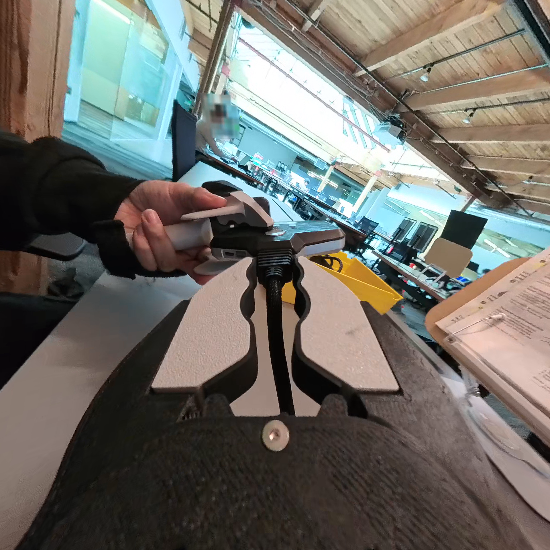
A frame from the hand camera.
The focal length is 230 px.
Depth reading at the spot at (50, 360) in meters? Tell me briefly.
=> It's 0.185 metres away.
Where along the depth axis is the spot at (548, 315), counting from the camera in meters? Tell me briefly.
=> I'd estimate 0.352 metres.
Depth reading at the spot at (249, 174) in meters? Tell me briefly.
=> About 2.915 metres from the camera.
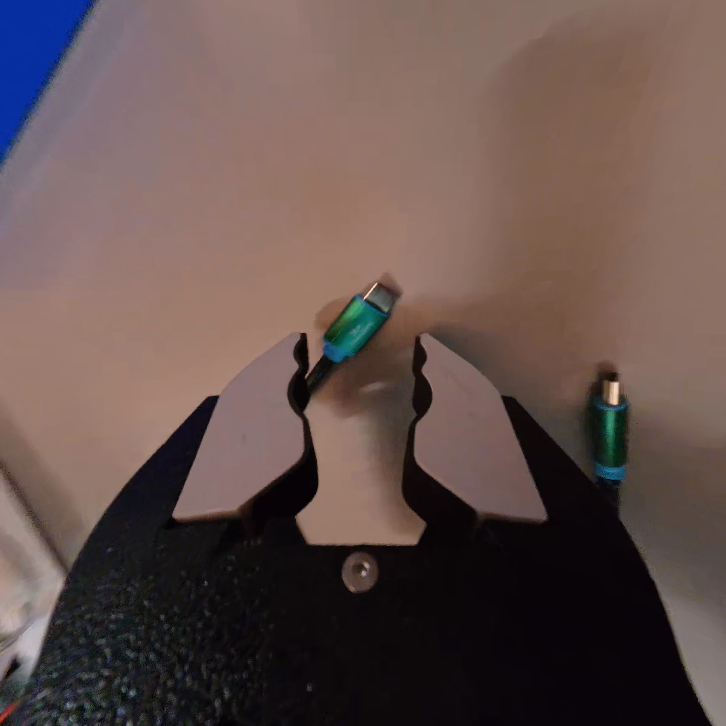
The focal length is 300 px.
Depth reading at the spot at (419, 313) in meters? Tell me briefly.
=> It's 0.141 metres away.
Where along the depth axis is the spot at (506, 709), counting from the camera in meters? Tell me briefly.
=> I'd estimate 0.037 metres.
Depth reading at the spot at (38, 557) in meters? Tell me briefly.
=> About 0.279 metres from the camera.
